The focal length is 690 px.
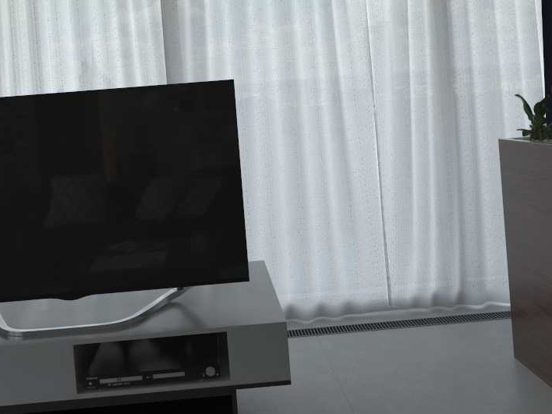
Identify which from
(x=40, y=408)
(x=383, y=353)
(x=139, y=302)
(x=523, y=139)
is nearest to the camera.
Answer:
(x=40, y=408)

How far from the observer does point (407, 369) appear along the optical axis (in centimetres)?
315

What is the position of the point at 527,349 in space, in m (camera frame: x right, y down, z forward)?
(1.05, 0.59, 3.07)

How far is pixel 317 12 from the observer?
3.66 m

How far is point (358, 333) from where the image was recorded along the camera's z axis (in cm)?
364

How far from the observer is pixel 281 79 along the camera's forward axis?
369 centimetres

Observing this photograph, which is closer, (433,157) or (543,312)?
(543,312)

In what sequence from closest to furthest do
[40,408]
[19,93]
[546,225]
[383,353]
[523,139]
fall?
[40,408]
[546,225]
[523,139]
[383,353]
[19,93]

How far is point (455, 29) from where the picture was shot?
3742 mm

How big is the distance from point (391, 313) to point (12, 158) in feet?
7.71

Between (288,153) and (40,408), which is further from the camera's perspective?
(288,153)

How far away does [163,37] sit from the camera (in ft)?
11.7

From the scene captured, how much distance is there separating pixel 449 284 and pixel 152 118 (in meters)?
2.19

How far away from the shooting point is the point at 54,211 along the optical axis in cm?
234

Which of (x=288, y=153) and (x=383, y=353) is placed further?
(x=288, y=153)

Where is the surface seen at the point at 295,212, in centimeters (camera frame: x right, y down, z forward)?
(11, 3, 376)

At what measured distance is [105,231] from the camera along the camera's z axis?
2368 millimetres

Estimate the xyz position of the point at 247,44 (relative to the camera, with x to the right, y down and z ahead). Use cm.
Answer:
(-15, -87, 361)

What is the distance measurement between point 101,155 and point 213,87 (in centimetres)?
45

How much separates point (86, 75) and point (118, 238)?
4.90 feet

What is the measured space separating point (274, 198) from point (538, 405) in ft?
5.21

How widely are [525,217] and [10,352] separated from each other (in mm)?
2031

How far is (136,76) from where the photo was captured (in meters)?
3.63
